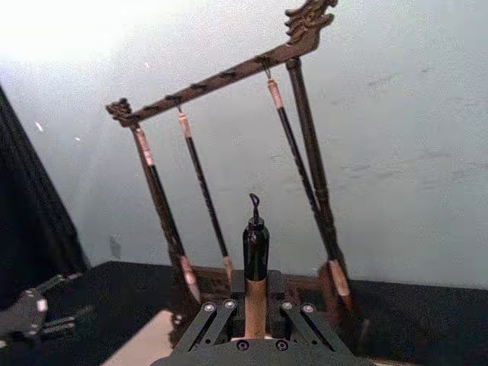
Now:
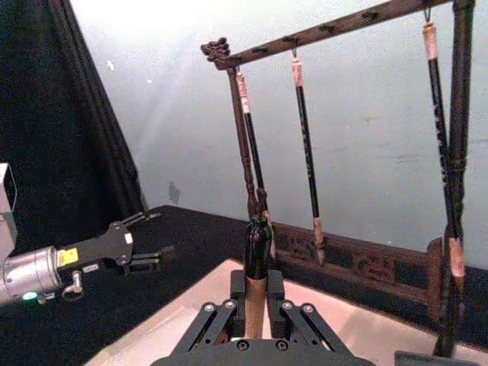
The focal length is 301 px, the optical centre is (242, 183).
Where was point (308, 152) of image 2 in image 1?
[207, 196]
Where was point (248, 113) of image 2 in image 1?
[153, 165]
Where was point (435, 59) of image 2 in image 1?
[282, 107]
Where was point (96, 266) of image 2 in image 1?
[3, 342]
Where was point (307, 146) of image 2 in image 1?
[205, 190]
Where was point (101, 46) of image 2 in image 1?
[27, 109]
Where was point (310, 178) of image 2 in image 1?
[213, 220]
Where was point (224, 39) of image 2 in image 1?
[124, 99]
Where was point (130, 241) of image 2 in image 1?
[42, 308]
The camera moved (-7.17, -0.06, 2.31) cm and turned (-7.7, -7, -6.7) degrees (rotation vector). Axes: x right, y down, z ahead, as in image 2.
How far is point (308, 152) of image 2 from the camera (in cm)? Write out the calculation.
Same point in image 1: (207, 196)
Lens distortion: small
Without the rotation = (207, 196) rotated by (7.7, 7, 6.7) degrees = (245, 154)
Disparity in x = 245 - 308 = -63 px
Pixels from centre = 245 - 242 = 3 px
Depth = (focal length * move right - pixels from centre * move ahead) / disparity = (301 * (-7.17) - 3 * 2.31) / (-63) = (-2158.17 - 6.93) / (-63) = -2165.1 / (-63) = 34.4 cm
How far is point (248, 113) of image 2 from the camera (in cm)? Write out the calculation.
Same point in image 1: (153, 165)
Lens distortion: small
Without the rotation = (153, 165) rotated by (7.7, 7, 6.7) degrees = (195, 117)
Disparity in x = 195 - 248 = -53 px
Pixels from centre = 195 - 242 = -47 px
Depth = (focal length * move right - pixels from centre * move ahead) / disparity = (301 * (-7.17) - (-47) * 2.31) / (-53) = (-2158.17 - (-108.57)) / (-53) = -2049.6 / (-53) = 38.7 cm
